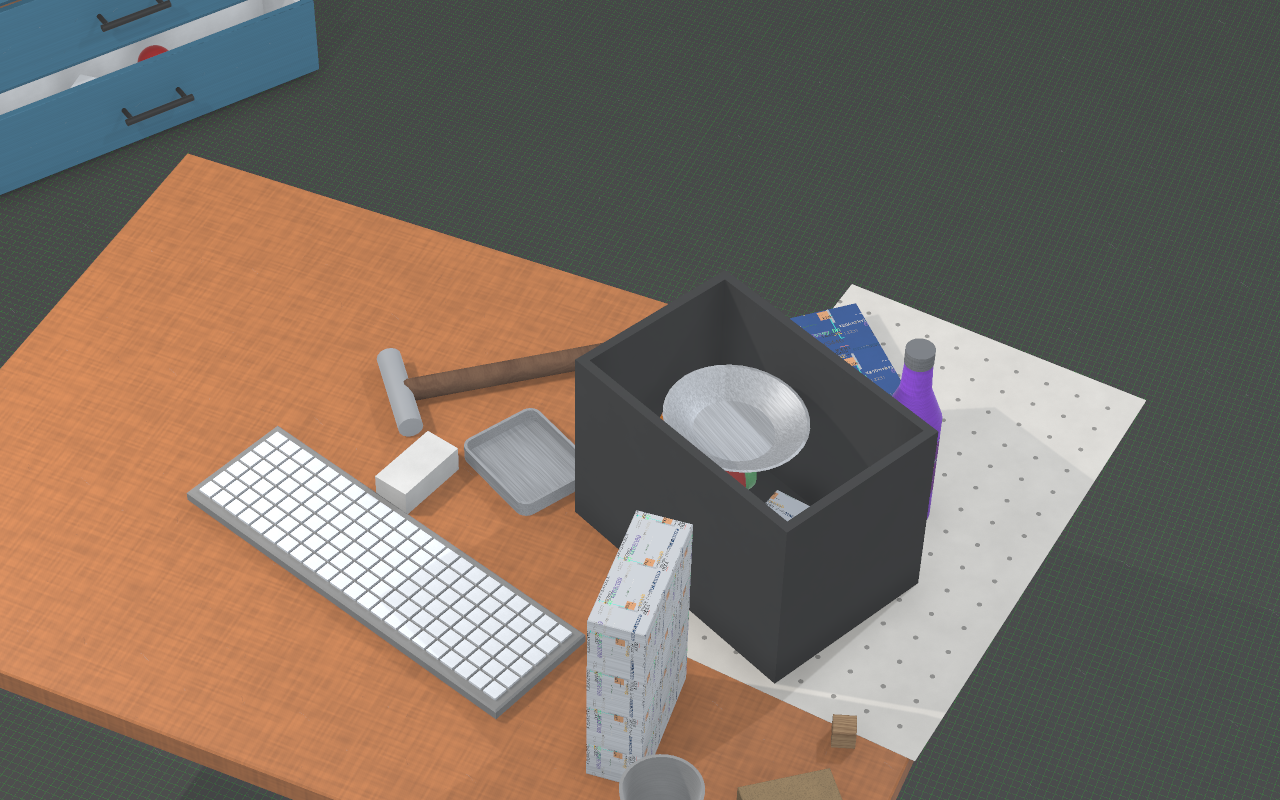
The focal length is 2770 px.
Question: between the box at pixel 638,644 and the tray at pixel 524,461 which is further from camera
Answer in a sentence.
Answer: Of the box at pixel 638,644 and the tray at pixel 524,461, the more remote from the camera is the tray.

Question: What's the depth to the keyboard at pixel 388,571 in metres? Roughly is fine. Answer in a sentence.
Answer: From the lens, the keyboard at pixel 388,571 is about 2.8 meters away.

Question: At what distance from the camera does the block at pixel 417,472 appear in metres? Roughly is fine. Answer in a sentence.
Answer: In camera coordinates, the block at pixel 417,472 has a depth of 2.9 meters.

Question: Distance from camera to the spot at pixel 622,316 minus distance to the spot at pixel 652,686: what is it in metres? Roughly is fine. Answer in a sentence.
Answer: The depth gap between the spot at pixel 652,686 and the farther spot at pixel 622,316 is 0.5 meters.

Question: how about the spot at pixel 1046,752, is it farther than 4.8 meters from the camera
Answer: No

